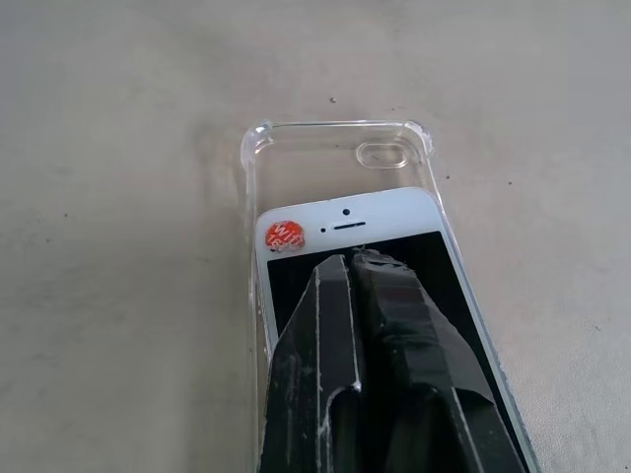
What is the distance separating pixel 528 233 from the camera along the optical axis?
4.76 inches

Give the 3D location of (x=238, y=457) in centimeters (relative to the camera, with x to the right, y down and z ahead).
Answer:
(-1.7, 5.4, 9.3)

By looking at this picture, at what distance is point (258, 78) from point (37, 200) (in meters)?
0.082

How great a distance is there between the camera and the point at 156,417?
0.096 meters

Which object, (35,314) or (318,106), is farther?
(318,106)

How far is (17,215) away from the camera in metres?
0.115

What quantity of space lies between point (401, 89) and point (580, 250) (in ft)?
0.260

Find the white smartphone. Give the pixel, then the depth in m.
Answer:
[344, 222], 0.113 m

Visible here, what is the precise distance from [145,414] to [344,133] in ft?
0.331

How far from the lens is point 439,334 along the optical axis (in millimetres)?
61

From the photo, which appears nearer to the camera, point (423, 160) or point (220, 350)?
point (220, 350)

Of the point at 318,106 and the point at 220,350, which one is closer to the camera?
the point at 220,350

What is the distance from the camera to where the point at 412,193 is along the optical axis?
11.8 centimetres

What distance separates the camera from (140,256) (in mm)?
113

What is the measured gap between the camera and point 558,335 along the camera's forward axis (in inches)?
4.29

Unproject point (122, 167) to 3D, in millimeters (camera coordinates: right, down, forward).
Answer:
(-60, -22, 123)

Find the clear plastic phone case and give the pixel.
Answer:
(394, 157)

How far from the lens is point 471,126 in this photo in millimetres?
136
